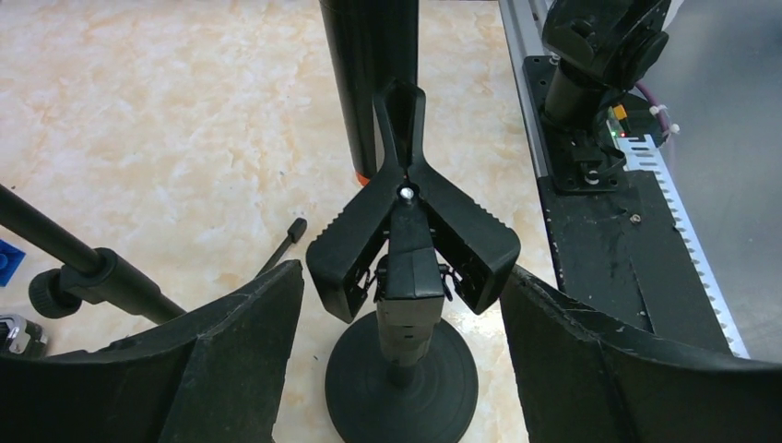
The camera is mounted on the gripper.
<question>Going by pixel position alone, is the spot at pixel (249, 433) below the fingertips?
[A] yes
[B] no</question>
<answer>A</answer>
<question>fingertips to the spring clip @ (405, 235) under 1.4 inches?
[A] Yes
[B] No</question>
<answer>B</answer>
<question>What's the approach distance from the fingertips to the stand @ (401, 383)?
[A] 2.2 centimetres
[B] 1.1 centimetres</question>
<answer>B</answer>
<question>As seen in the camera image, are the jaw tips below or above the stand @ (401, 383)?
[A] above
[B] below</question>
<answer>A</answer>
